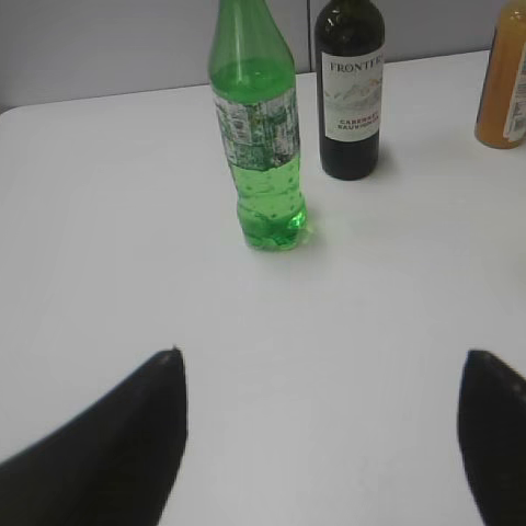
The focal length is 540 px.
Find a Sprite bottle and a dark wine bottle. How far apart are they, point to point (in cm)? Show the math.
Sprite bottle: pixel (250, 65), depth: about 36.4 cm
Dark wine bottle: pixel (350, 32), depth: about 43.7 cm
Gap in the image plane: about 8.9 cm
Depth gap = 43.7 - 36.4 = 7.3 cm
Total distance = sqrt(gap in the image plane^2 + depth gap^2) = sqrt(8.9^2 + 7.3^2) = 11.5 cm
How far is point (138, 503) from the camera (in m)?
0.092
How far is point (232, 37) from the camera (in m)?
0.359
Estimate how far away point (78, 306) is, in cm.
45.8
